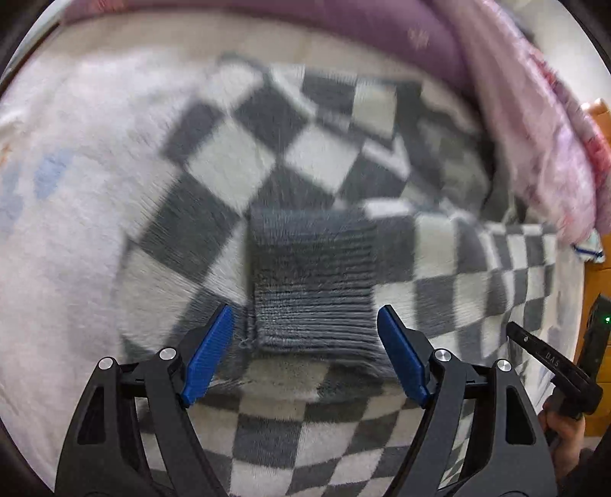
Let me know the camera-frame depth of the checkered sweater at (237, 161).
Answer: 14.9 centimeters
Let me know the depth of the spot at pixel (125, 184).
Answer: 13.8 centimeters
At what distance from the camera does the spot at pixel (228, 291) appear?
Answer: 13.4 centimeters
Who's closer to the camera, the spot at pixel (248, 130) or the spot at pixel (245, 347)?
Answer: the spot at pixel (245, 347)
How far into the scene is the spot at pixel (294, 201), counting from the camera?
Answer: 15.7 centimeters
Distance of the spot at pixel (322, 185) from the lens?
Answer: 16.4 centimeters
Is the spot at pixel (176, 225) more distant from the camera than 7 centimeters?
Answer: yep
